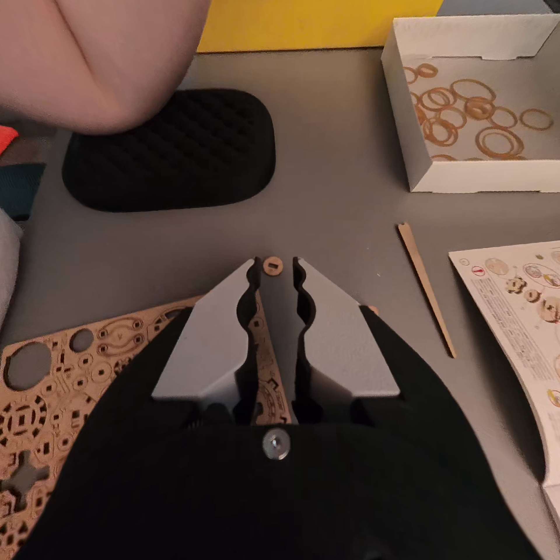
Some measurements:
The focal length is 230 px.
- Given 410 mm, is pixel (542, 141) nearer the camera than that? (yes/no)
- Yes.
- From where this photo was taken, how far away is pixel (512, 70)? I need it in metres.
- The estimated depth of pixel (512, 70) from the camera is 0.254 m.
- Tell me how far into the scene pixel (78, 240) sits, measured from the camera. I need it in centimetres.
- The z-distance from the camera to pixel (78, 240) is 19.3 cm.
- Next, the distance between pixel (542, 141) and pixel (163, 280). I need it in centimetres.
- The 3D distance between pixel (542, 141) and pixel (163, 280) comes to 36.2 cm.
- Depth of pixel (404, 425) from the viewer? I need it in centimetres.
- The camera is separated from pixel (404, 425) by 5.7 cm.
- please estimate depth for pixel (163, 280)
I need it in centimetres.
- Pixel (163, 280) appears at a camera distance of 18.1 cm.
